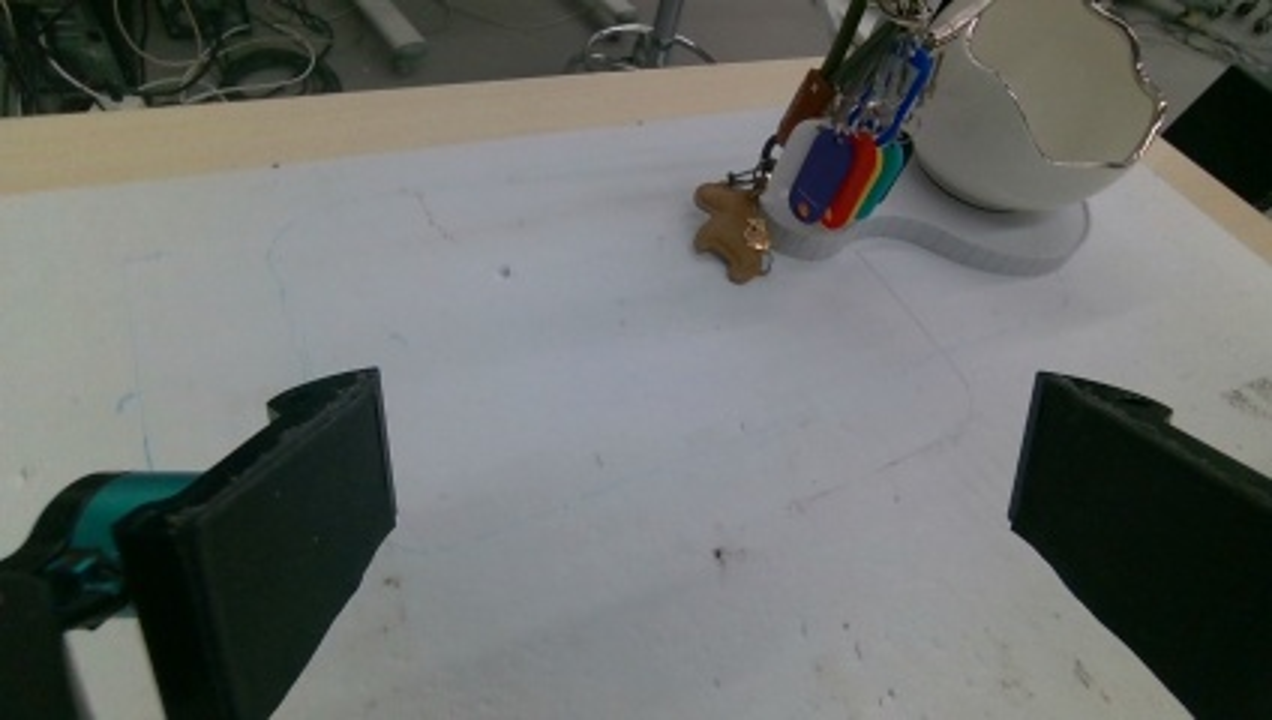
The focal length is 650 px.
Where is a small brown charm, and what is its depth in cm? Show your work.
Pixel: (730, 235)
Endpoints: (697, 234), (766, 234)
Size in the image = 766 − 697 = 69 px
Physical size ≈ 3.7 cm
Depth = focal length × physical size ÷ size in the image = 650 × 3.7 ÷ 69 = 34.9 cm
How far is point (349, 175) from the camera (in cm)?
30.9
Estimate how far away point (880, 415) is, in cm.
29.6
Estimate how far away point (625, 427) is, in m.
0.26
